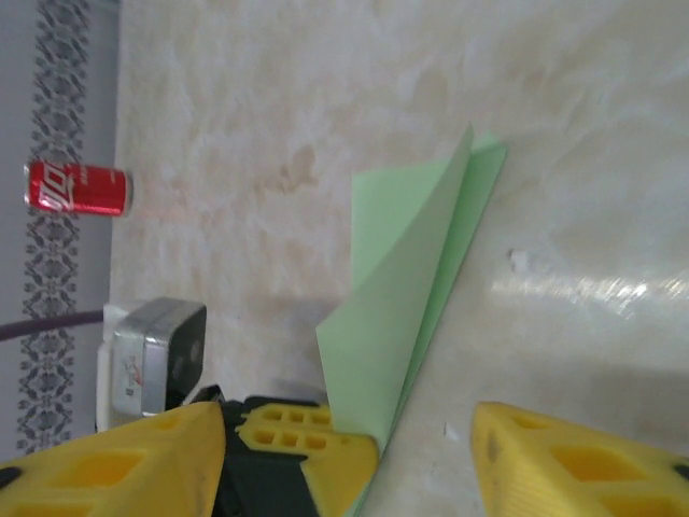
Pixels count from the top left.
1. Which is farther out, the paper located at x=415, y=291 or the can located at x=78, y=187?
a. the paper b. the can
b
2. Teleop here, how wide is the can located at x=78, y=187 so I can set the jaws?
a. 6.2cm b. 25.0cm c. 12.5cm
a
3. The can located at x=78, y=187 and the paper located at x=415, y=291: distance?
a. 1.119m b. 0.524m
b
